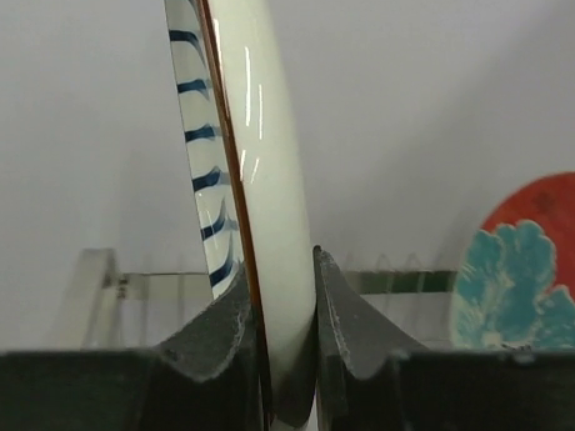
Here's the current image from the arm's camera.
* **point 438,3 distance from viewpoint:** 352 millimeters
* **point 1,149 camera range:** 367 millimeters
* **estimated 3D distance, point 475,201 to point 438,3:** 189 millimeters
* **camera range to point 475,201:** 454 millimeters
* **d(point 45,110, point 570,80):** 419 millimeters
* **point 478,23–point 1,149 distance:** 374 millimeters
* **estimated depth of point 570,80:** 399 millimeters
